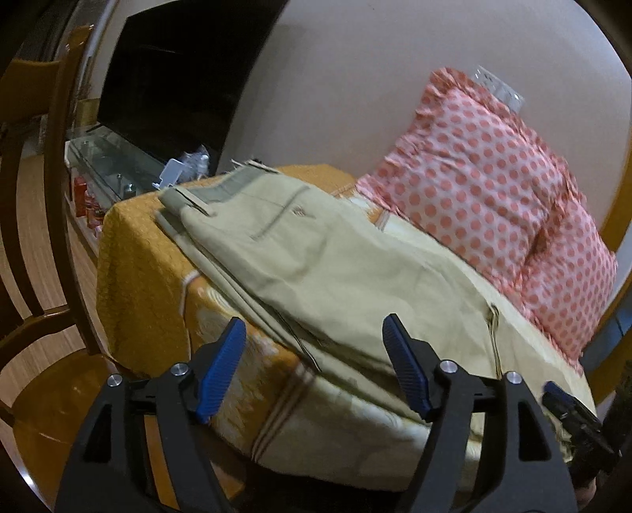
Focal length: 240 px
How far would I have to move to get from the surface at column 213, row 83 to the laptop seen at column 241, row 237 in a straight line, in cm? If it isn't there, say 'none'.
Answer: none
Checking: how far is the surface at column 346, row 291 from the surface at column 352, row 392, in cm?
Answer: 8.4
Point to the dark TV. If it isn't there, say 'none'.
Answer: column 177, row 75
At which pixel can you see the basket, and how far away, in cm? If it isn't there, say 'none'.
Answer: none
